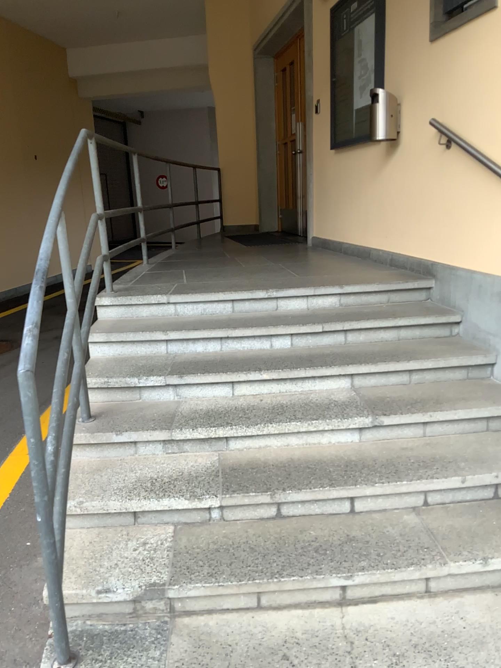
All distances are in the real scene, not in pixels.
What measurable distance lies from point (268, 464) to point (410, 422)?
0.70 m

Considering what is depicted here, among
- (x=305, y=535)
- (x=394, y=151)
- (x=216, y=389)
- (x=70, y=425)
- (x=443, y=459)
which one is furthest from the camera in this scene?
(x=394, y=151)

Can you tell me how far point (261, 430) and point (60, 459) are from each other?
1.02 metres

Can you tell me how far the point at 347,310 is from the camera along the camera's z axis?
3.23 m

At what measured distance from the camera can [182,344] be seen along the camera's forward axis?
9.88ft

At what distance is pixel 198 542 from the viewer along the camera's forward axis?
2084 millimetres

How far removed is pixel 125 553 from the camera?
2.03 metres

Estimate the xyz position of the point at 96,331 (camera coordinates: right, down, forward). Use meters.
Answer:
(-0.86, 0.03, 3.11)

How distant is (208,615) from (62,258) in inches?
60.7

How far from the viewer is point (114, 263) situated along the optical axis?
12.2ft

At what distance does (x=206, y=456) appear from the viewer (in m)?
2.43

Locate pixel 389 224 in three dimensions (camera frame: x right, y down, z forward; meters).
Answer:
(1.00, -0.73, 3.96)

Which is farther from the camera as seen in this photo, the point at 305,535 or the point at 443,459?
the point at 443,459

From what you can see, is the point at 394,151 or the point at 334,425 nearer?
the point at 334,425

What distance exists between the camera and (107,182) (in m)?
3.32

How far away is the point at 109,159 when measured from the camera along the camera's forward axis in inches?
132

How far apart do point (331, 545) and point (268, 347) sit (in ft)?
3.84

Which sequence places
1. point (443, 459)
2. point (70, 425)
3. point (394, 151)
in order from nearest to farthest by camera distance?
1. point (70, 425)
2. point (443, 459)
3. point (394, 151)

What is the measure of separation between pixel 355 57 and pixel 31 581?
4.14m

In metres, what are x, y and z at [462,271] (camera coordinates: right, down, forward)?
(1.20, -0.31, 3.10)

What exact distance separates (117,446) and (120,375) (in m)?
0.45

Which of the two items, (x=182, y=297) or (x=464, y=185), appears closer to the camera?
(x=464, y=185)

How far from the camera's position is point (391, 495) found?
2240mm
